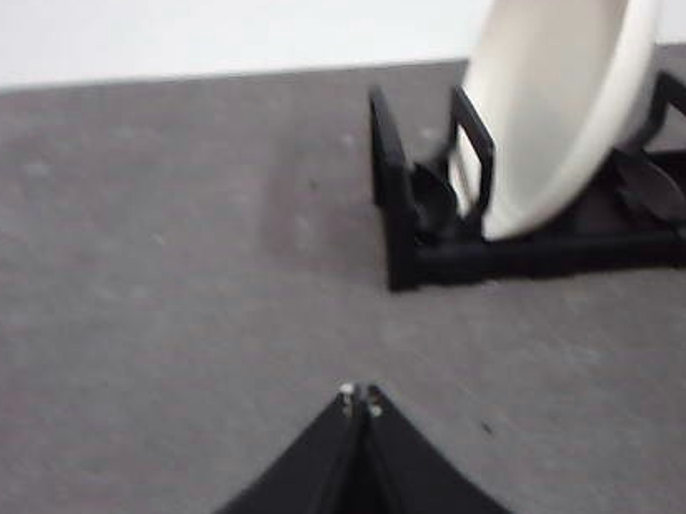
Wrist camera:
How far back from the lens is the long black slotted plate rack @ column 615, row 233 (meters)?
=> 0.412 m or so.
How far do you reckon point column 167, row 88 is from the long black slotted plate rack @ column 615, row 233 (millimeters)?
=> Best guess: 473 mm.
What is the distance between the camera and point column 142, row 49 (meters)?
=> Point column 142, row 49 sits about 0.749 m away.
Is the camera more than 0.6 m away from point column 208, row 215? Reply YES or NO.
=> NO.
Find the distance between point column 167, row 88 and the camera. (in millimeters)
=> Depth: 730 mm.
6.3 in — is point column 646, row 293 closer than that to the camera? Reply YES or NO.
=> NO.
